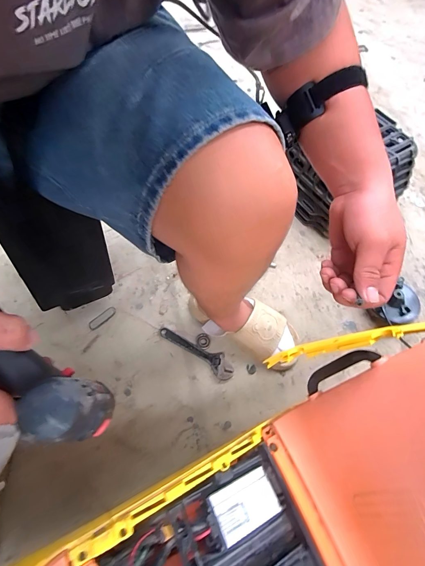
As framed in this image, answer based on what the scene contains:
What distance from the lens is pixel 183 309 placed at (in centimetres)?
73.7

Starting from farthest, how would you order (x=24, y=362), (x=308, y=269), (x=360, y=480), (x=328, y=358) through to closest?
(x=308, y=269) → (x=328, y=358) → (x=360, y=480) → (x=24, y=362)

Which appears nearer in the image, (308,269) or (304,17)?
(304,17)

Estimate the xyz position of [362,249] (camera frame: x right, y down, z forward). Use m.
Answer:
(0.146, -0.032, 0.286)

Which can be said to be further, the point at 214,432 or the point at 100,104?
the point at 214,432

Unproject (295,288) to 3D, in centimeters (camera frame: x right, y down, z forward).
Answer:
(21.8, 1.7, 77.4)

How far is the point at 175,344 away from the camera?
0.69 meters

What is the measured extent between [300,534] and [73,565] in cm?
31.8

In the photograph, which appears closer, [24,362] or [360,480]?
[24,362]

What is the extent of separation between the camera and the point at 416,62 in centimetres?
127.4

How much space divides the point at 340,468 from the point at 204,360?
1.130ft

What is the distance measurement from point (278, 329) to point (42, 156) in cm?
52.8

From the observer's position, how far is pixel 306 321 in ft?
2.40

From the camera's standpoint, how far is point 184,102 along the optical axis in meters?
0.24

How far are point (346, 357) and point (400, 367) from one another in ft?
0.25

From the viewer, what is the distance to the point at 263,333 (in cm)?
64.3

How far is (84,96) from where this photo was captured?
0.915 feet

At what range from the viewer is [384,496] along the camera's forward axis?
0.35 meters

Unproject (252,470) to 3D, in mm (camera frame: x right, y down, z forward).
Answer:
(65, 308, 472)

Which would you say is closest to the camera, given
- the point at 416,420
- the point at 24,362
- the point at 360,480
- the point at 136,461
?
the point at 24,362

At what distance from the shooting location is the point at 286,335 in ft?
2.22

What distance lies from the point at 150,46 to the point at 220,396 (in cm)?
59.3
